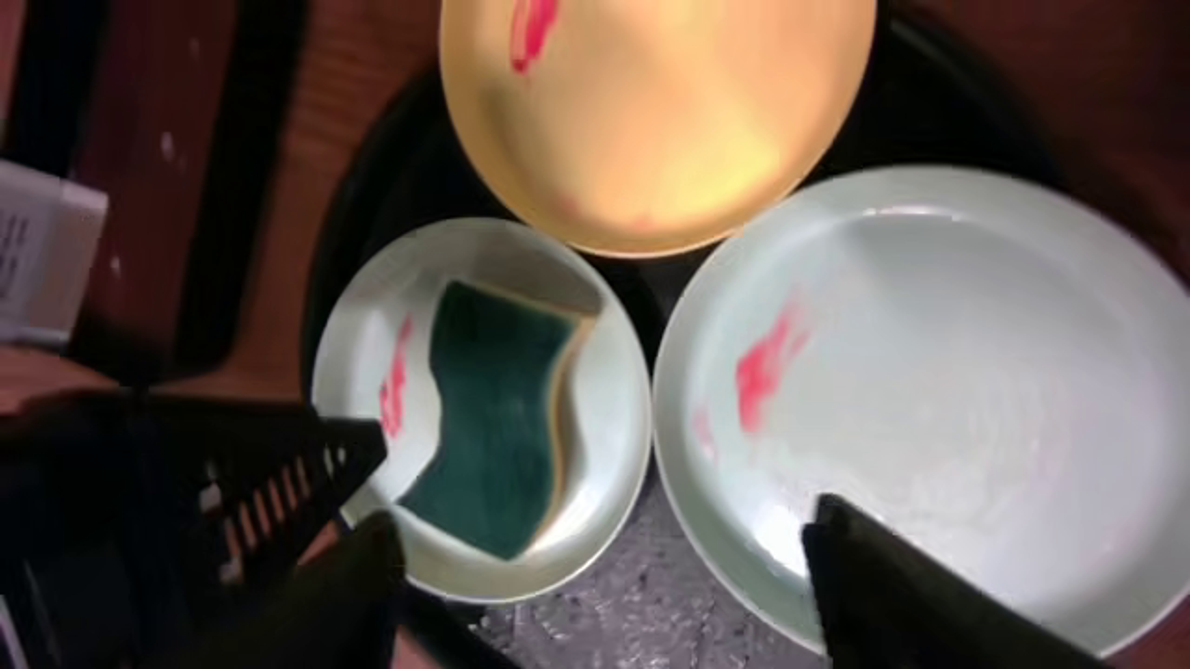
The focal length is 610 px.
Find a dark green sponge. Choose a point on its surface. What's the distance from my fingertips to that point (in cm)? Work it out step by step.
Where the fingertips would meet: at (588, 553), depth ≈ 9.5 cm
Dark green sponge: at (486, 493), depth ≈ 27.1 cm
Ahead = object depth - fingertip depth = 27.1 - 9.5 = 17.6 cm
Right of the fingertips ≈ -4.6 cm
Down from the fingertips ≈ 3.8 cm
Distance = √(ahead² + right² + down²) = √(17.6² + (-4.6)² + 3.8²) = 18.6 cm
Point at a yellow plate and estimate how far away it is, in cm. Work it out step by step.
Position in the image: (651, 110)
Opposite edges: (456, 128), (839, 128)
Apparent size = 839 - 456 = 383 px
True size ≈ 16.8 cm
Depth = focal length × true size / apparent size = 610 × 16.8 / 383 = 26.8 cm
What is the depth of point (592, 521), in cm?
28.5
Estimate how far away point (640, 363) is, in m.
0.266
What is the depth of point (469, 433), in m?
0.276
